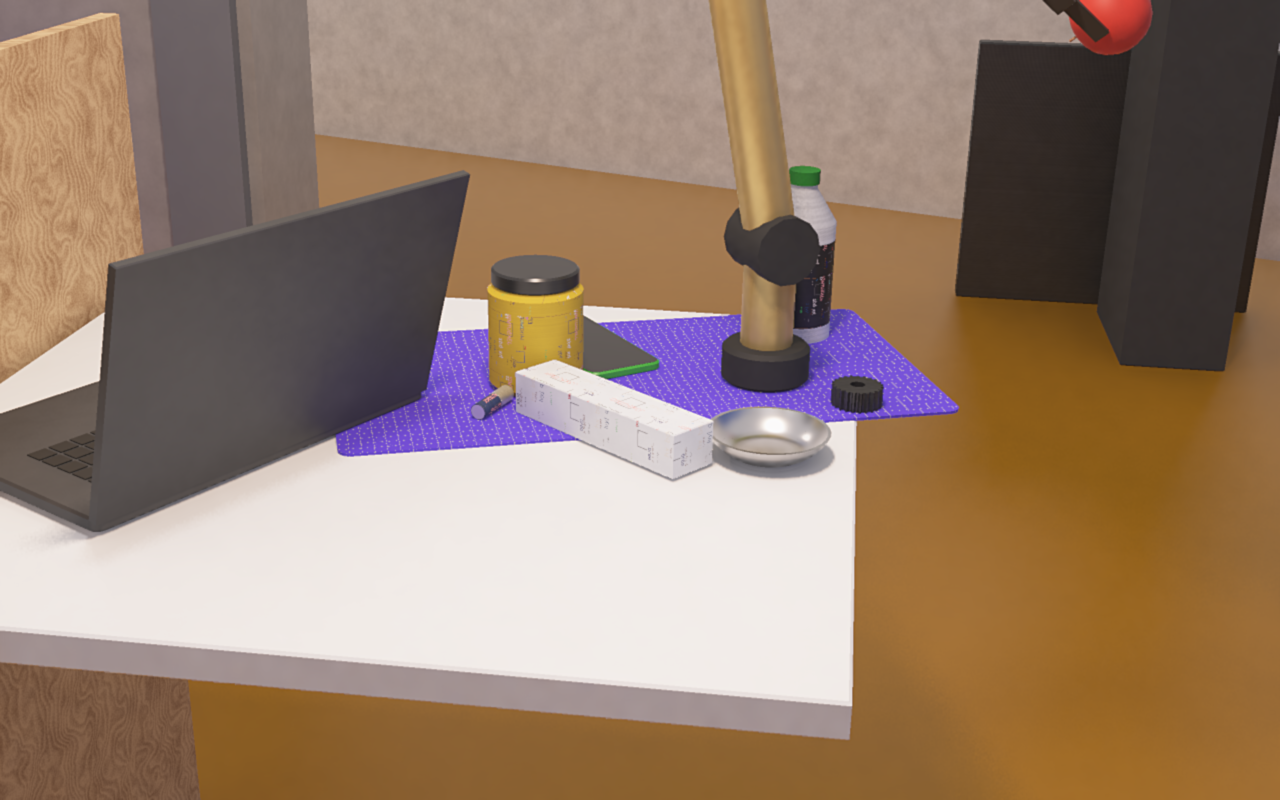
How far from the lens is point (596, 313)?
5.203ft

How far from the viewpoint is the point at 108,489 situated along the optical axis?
1087 millimetres

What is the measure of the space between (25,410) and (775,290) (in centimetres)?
63.9

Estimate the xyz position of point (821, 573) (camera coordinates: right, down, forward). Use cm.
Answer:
(12.5, 12.0, 107.1)

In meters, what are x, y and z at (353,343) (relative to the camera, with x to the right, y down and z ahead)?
(-0.227, -0.045, 1.232)

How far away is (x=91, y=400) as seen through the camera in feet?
4.273

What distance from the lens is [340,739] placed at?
6.749 ft

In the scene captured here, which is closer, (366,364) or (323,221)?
(323,221)

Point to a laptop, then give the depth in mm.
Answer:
(242, 354), 1130 mm

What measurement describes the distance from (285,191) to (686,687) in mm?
2026

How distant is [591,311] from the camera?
1591 millimetres

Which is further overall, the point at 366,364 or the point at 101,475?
the point at 366,364

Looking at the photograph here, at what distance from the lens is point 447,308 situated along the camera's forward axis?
1592mm

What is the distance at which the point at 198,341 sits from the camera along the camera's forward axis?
1.086 m

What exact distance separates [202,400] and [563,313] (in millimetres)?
336

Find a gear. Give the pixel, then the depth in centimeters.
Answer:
(856,394), 133.4 centimeters

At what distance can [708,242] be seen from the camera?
432.0 centimetres

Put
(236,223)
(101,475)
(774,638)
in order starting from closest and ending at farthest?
(774,638), (101,475), (236,223)

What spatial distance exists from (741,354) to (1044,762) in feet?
3.116
